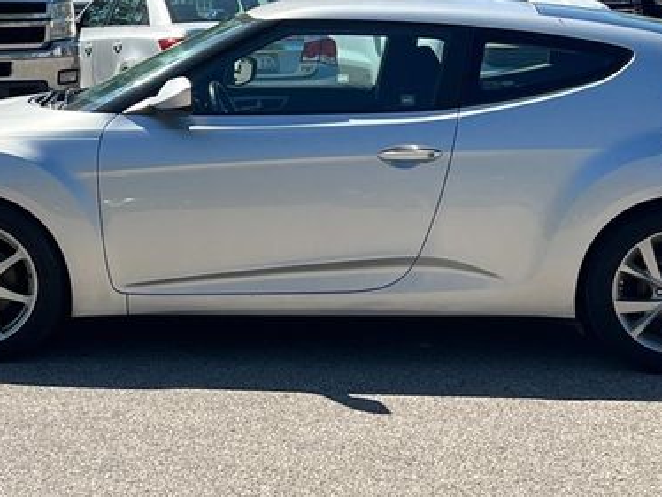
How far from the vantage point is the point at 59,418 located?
5.75m

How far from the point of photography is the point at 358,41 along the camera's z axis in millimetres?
6520

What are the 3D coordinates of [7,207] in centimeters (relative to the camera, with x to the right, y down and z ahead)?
(-133, -17, 636)

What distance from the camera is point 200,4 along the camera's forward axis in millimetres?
13487

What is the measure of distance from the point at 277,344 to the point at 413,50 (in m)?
1.46

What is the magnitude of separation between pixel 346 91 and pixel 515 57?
729mm

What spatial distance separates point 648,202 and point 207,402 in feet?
6.51

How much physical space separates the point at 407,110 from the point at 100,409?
1765mm

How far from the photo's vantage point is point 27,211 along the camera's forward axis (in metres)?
6.35

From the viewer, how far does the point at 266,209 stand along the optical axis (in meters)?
6.32

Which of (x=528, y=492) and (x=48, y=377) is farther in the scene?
(x=48, y=377)

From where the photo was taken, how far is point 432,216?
6326 mm

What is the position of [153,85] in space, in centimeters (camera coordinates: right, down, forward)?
(-75, -68, 648)

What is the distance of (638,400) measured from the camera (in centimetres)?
612

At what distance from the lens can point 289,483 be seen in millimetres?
5077

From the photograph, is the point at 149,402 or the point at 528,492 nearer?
the point at 528,492

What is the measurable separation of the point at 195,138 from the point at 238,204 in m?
0.32

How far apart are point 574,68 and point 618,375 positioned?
4.27ft

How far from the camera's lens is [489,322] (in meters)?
7.46

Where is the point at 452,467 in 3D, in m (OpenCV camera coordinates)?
(0.41, 0.74, 5.26)

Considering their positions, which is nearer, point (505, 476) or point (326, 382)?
point (505, 476)
